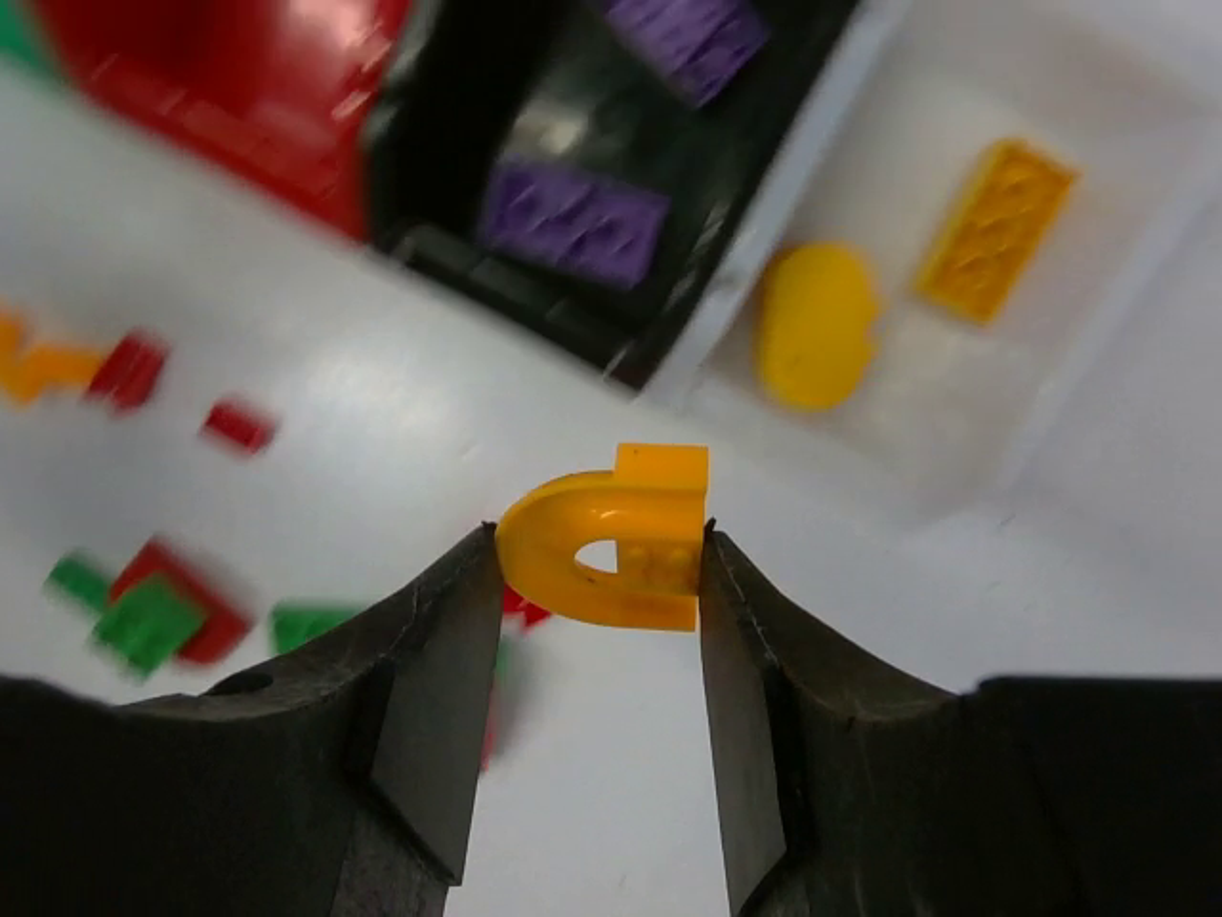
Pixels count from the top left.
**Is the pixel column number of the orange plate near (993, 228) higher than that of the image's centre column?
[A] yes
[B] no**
[A] yes

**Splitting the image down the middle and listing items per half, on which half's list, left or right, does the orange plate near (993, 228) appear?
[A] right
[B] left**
[A] right

